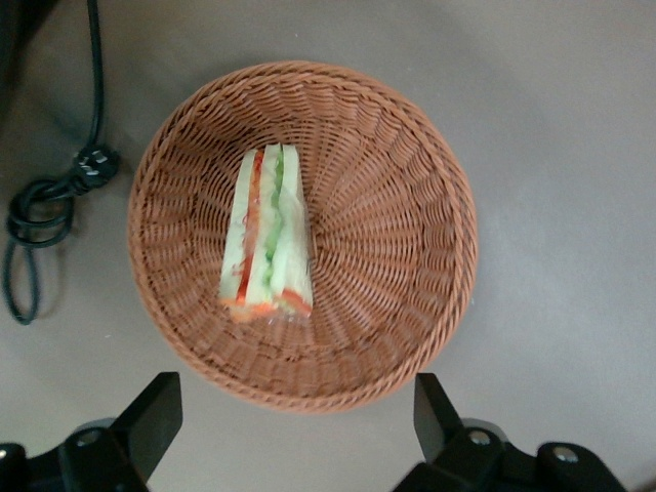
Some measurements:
Which is more close to camera, pixel 403,41 or pixel 291,454? Answer in a sentence.
Weighing pixel 403,41 against pixel 291,454 for camera distance, the nearer is pixel 403,41.
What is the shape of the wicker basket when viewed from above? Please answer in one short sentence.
The wicker basket is round.
Along the viewing direction, how far away is pixel 532,350? Answer in a sentence.
From where the picture was taken, pixel 532,350 is about 36.5cm away.
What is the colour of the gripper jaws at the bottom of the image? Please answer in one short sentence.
The gripper jaws are black.
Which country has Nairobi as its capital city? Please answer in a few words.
Kenya
Of the sandwich @ 268,239 and the basket @ 400,247, which lies nearer to the camera? Answer in a sentence.
For the sandwich @ 268,239 versus the basket @ 400,247, closer to the camera is the sandwich.
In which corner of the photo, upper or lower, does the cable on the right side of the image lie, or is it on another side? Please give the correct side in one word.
Left
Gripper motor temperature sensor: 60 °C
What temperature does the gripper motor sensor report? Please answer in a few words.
60 °C
What is the depth value of pixel 82,73? Answer in a sentence.
Pixel 82,73 is at a depth of 37.5cm.
